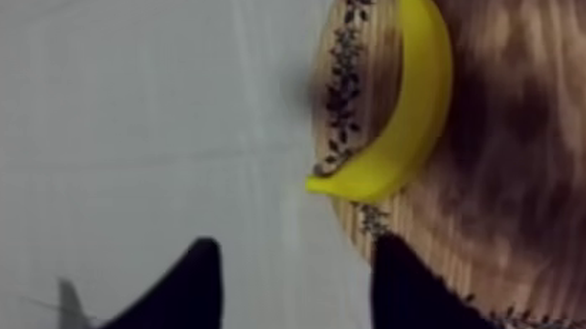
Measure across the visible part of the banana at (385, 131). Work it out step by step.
Real size: about 12.4 cm
Edge pixels: (353, 199), (440, 16)
Size in pixels = sqrt((440 - 353)^2 + (199 - 16)^2) = 203 px
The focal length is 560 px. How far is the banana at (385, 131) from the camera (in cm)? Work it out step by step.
Depth = focal length * real size / size in pixels = 560 * 12.4 / 203 = 34.2 cm
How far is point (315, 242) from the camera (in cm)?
40.1
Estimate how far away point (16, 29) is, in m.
0.525
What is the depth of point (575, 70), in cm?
30.4
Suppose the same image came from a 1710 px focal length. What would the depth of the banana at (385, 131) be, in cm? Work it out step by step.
Depth = focal length * real size / size in pixels = 1710 * 12.4 / 203 = 104.5 cm
